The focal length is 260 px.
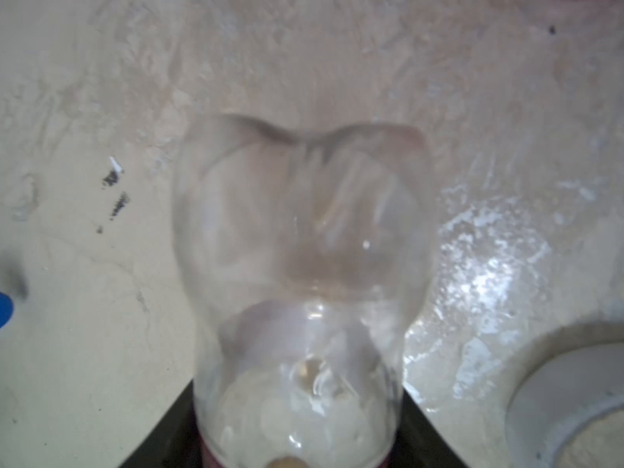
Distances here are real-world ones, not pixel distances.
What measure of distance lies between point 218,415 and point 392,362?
10.5 cm

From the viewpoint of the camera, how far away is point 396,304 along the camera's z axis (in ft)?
0.463

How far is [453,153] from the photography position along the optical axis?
0.405 ft

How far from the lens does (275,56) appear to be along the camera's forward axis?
13.4 centimetres

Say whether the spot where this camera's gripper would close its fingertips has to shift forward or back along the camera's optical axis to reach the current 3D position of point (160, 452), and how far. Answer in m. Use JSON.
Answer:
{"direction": "back", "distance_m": 0.037}

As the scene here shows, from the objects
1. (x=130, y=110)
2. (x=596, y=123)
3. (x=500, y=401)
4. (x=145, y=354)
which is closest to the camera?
(x=596, y=123)

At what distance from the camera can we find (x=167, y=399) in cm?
19.4

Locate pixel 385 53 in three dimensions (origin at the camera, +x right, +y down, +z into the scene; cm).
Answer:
(3.3, -7.7, 12.3)

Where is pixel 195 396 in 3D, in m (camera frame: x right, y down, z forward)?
(-0.034, 0.044, 0.074)

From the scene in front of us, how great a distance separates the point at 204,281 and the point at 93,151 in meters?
0.117

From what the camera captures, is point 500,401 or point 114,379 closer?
point 500,401

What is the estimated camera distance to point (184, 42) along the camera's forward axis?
144 millimetres

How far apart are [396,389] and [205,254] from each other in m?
0.133

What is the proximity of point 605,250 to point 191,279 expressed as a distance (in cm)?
20.8

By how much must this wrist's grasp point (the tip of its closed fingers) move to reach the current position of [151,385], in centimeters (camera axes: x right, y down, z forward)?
(-11.5, 5.9, 10.1)

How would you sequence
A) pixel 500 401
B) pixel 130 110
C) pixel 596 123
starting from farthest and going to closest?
pixel 130 110 > pixel 500 401 > pixel 596 123

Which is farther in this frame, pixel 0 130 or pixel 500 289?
pixel 0 130

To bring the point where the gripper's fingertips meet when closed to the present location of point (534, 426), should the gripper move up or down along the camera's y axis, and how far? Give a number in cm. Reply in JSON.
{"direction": "down", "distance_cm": 2.8}

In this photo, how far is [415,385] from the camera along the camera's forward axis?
0.146 meters

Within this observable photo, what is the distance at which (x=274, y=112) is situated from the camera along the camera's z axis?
0.456ft

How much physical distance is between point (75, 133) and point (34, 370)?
219mm

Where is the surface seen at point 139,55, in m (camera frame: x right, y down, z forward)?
(-0.106, -0.102, 0.152)

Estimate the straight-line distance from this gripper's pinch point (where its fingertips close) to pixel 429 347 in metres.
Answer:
0.082

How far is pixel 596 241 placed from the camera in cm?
11.7

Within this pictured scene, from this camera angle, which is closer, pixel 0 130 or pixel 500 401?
pixel 500 401

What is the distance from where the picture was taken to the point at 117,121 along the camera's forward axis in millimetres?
164

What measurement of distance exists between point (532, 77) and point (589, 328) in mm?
102
